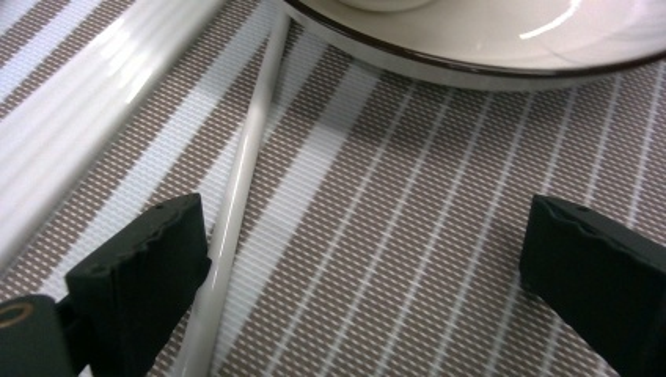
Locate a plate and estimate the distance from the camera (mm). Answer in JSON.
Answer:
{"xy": [489, 38], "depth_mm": 116}

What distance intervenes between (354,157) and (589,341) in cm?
7.3

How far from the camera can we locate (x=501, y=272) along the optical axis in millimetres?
96

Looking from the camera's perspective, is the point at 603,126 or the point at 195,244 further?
the point at 603,126

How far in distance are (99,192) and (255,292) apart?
0.059 metres

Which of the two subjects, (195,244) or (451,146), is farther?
(451,146)

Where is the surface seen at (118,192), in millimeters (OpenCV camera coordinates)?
(-66, 1, 105)

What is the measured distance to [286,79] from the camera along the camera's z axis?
0.392 feet

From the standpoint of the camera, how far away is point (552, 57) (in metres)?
0.109

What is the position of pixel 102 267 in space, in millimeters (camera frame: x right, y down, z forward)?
(-38, 13, 56)

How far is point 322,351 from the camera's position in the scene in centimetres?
8.9

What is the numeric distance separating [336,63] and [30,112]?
0.104 meters

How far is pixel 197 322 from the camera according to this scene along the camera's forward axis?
0.091 metres

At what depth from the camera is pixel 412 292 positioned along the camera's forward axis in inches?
3.70

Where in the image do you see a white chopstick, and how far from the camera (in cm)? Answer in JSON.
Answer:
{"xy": [244, 165], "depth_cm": 10.7}

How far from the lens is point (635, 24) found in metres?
0.111

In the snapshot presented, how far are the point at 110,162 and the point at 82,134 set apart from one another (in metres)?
0.013

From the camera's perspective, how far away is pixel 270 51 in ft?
0.405

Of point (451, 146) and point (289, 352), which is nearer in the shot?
point (289, 352)
